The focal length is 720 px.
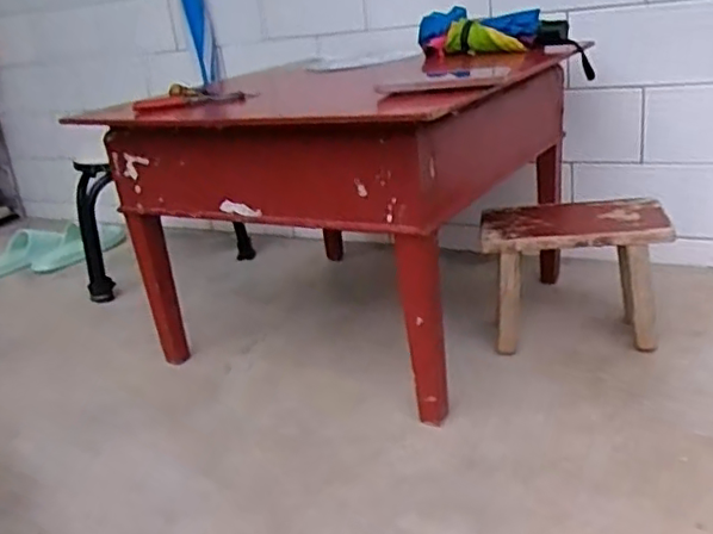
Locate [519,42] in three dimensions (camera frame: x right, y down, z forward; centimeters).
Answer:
(27.8, -38.4, 122.9)

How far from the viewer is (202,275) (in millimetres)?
1721

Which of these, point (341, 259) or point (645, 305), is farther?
point (341, 259)

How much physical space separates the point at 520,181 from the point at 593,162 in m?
0.172

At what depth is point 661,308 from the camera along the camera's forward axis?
1240mm

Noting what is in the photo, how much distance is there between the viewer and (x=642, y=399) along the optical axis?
100.1 cm

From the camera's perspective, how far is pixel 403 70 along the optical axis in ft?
4.526

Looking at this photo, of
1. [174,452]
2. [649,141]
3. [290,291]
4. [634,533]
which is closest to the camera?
[634,533]

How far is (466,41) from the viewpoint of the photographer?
4.279 ft

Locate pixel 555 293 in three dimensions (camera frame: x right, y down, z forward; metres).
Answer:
(0.397, 0.054, 1.438)

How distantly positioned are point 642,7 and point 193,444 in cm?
107.2

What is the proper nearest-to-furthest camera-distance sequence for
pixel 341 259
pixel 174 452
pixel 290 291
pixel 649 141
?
pixel 174 452
pixel 649 141
pixel 290 291
pixel 341 259

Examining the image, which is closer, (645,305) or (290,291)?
(645,305)

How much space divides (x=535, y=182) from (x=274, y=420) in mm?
652

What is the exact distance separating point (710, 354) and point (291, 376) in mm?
654

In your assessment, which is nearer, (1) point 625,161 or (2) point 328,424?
(2) point 328,424

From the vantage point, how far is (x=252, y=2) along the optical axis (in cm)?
175.7

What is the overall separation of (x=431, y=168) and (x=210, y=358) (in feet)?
1.991

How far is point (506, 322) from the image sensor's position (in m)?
1.130

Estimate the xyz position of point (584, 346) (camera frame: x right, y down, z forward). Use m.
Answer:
(0.370, 0.129, 1.166)

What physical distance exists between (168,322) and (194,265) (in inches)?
19.66

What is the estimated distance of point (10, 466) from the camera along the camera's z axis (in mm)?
1023

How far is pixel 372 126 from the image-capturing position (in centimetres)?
87.3
